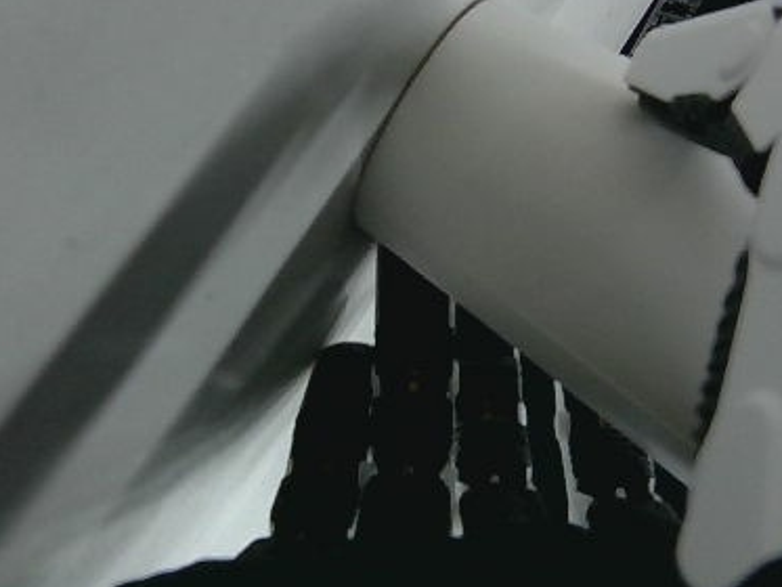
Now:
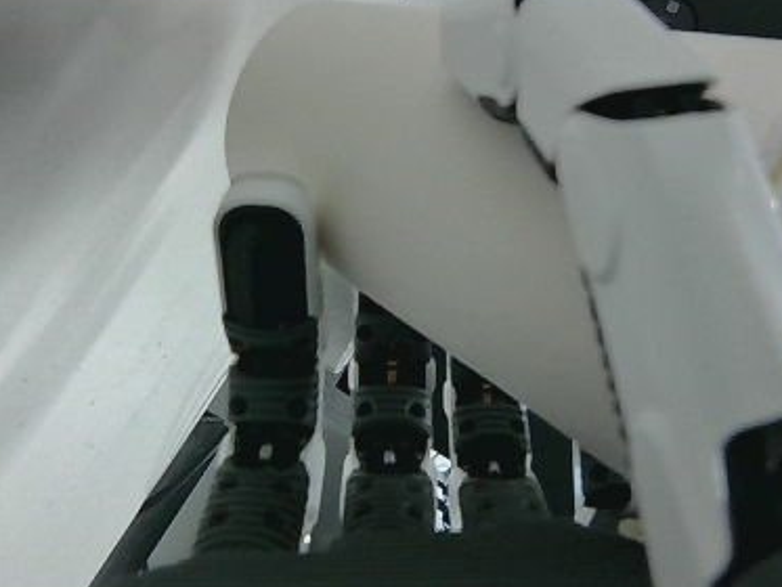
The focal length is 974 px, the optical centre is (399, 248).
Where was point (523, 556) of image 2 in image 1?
on the gripper
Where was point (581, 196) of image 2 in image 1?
moved
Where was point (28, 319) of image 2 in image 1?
out of view
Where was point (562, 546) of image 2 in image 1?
on the gripper
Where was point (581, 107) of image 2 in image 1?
on the gripper
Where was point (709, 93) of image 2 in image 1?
on the gripper
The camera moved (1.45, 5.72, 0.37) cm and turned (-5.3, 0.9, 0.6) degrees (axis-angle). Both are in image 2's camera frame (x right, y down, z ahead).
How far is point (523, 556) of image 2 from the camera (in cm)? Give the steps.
Match in image 1: it moves with the camera, so can't triangulate
Estimated depth ≈ 9.2 cm
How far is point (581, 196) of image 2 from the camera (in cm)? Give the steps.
Match in image 1: it moved, so can't triangulate
Estimated depth ≈ 9.1 cm
